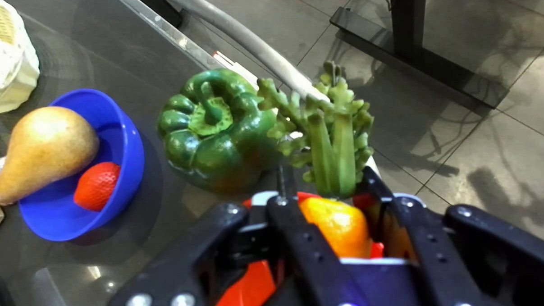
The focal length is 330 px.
Q1. Compute the depth of the orange toy at pixel (336,225) in camera coordinates. Measure in cm. Answer in a sentence.
A1. Its depth is about 13.7 cm.

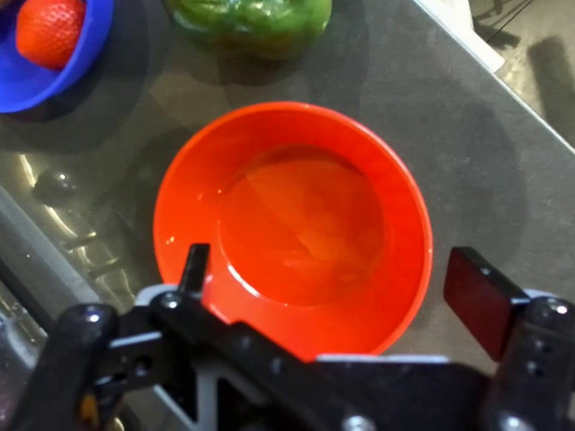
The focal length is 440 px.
Q2. Compute the depth of the empty-looking red bowl at pixel (298,228) in camera coordinates. Measure in cm. Answer in a sentence.
A2. Its depth is about 25.8 cm.

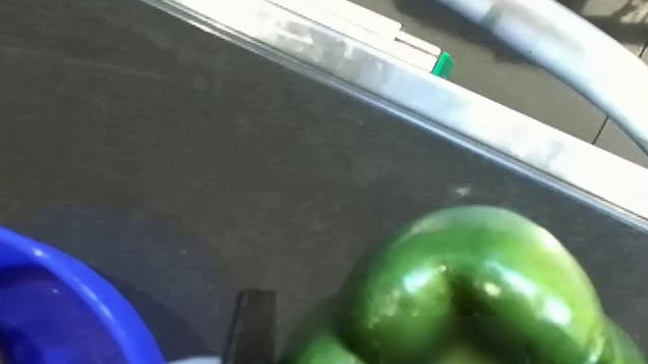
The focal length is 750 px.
Q3. Compute the depth of the green pepper toy at pixel (486,265) in camera coordinates. Measure in cm. Answer in a sentence.
A3. Its depth is about 13.5 cm.

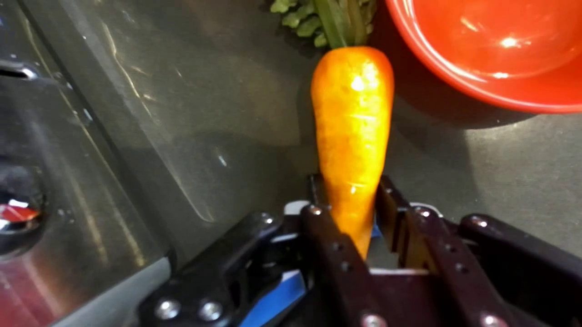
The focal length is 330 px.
Q4. Compute the depth of pixel (336,38) in camera coordinates. Measure in cm. Answer in a sentence.
A4. Its depth is about 17.5 cm.

